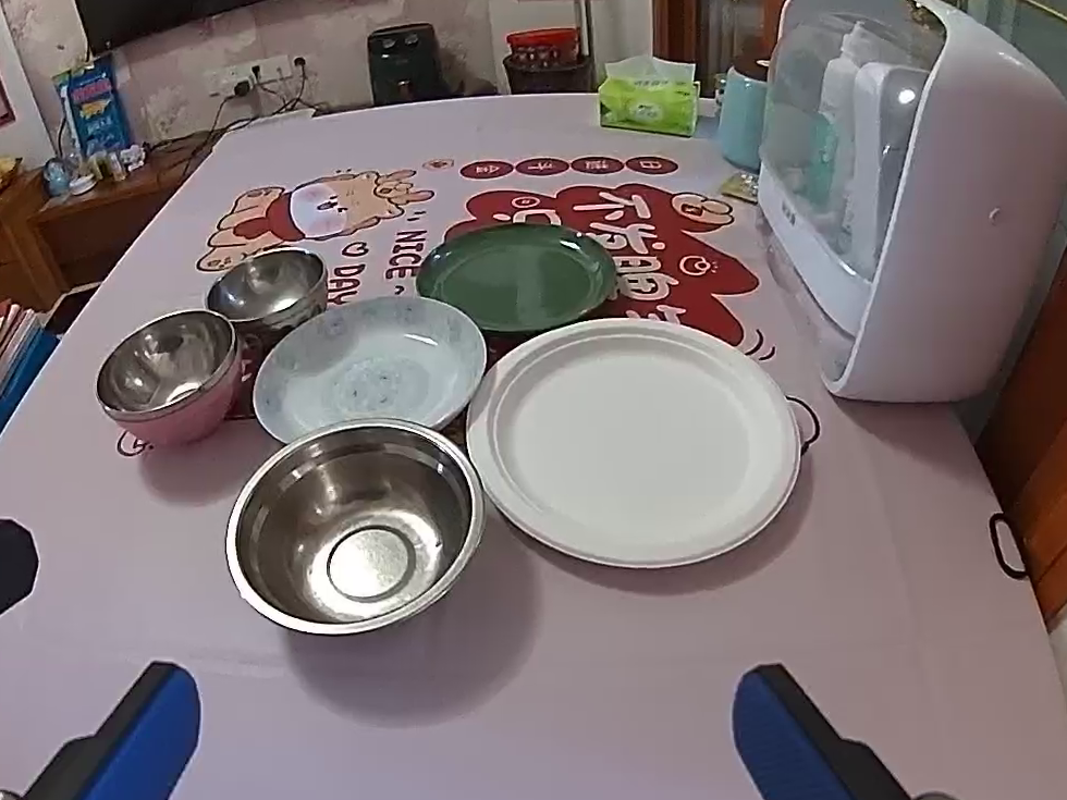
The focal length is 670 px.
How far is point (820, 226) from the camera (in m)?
0.41
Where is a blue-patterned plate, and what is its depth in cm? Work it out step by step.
Location: (369, 370)
Endpoints: (258, 376), (485, 354)
Span in pixels = √((485 - 258)² + (376 - 354)²) = 228 px
Real span ≈ 18.0 cm
Depth = focal length · real span / span in pixels = 670 · 18.0 / 228 = 52.9 cm
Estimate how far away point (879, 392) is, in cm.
42.5
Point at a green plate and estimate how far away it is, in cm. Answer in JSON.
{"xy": [516, 275], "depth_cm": 58.6}
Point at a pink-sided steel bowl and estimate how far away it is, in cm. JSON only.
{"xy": [168, 376], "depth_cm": 50.1}
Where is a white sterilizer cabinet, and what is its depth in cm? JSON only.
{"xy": [911, 196], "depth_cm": 30.0}
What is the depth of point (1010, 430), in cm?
39.1
